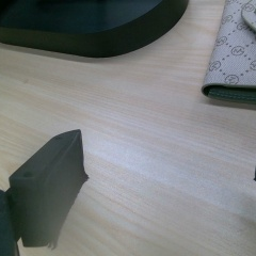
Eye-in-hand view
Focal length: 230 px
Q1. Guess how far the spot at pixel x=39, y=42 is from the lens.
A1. 26.2 cm from the camera.

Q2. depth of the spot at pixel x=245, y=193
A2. Roughly 12.6 cm.

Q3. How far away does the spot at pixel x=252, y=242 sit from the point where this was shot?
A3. It's roughly 11.4 cm from the lens.

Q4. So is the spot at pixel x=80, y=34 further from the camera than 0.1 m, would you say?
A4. Yes

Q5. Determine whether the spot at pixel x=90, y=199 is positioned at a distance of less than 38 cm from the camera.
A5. Yes

